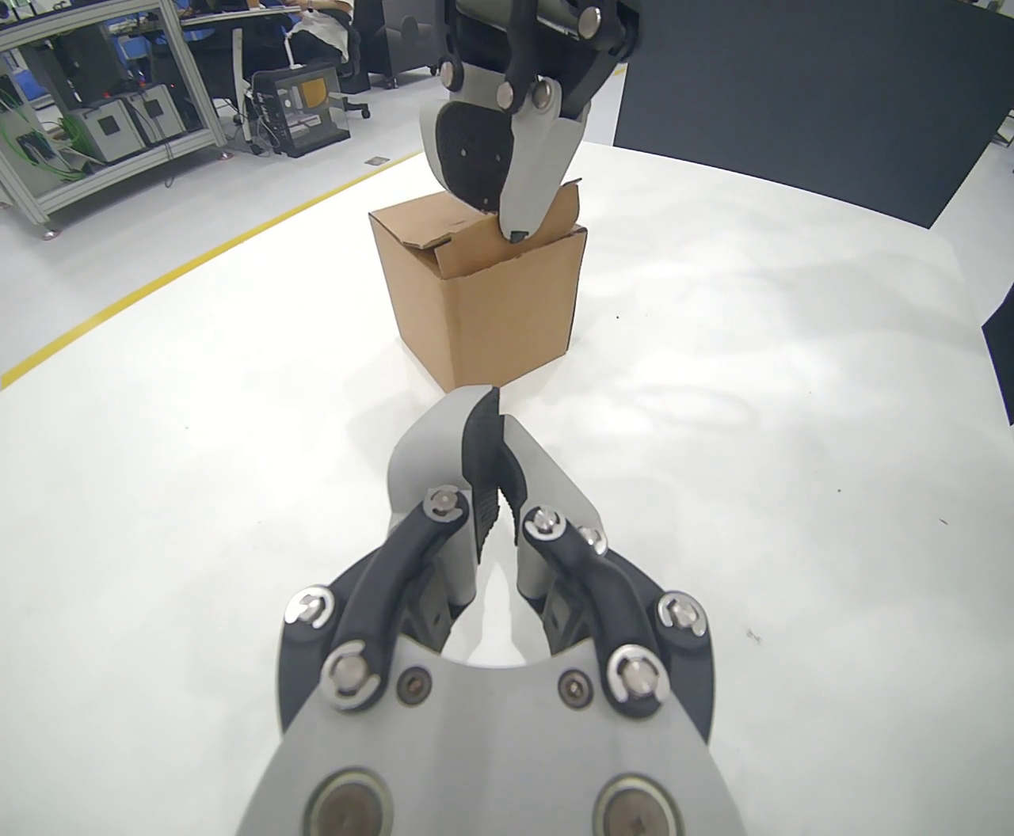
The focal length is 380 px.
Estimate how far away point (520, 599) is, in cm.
15.8
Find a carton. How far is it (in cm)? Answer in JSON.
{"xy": [483, 316], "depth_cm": 18.7}
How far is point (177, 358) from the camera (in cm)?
25.8
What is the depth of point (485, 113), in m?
0.154
